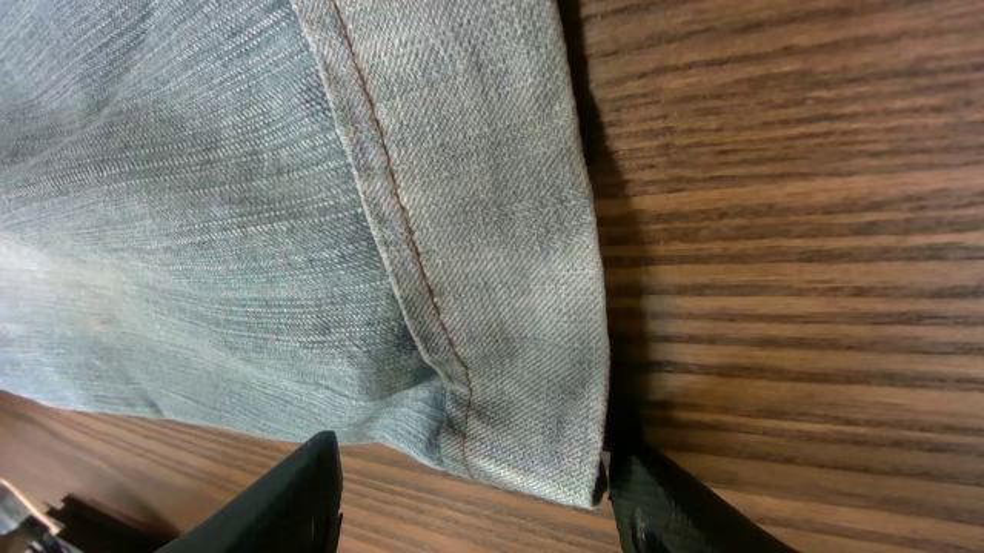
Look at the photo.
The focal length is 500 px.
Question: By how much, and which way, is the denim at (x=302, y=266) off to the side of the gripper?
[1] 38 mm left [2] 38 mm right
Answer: [1] 38 mm left

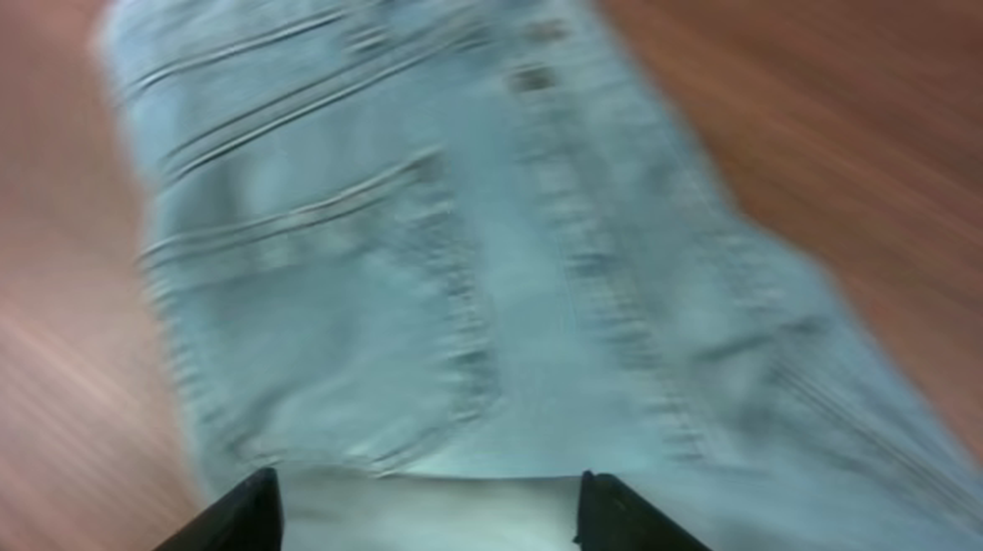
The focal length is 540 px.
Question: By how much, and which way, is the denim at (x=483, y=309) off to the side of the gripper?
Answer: 18 mm right

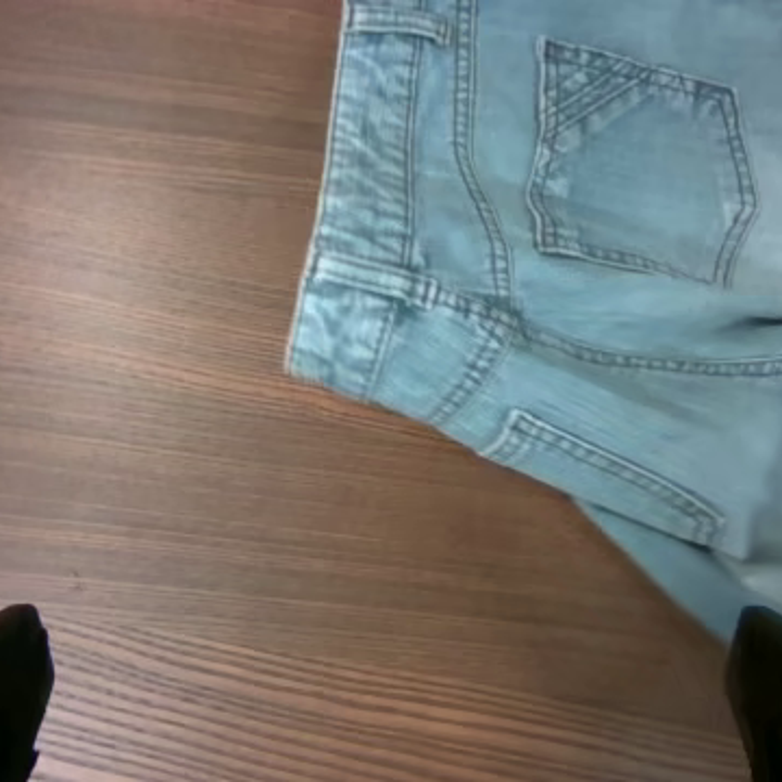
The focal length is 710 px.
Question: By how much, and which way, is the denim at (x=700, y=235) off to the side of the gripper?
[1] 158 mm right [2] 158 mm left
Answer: [1] 158 mm right

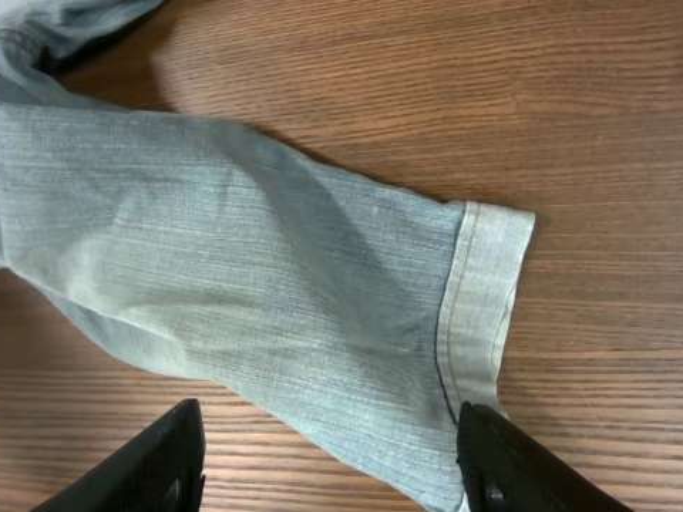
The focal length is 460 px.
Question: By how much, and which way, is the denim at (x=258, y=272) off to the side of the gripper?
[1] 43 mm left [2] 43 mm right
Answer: [1] 43 mm left

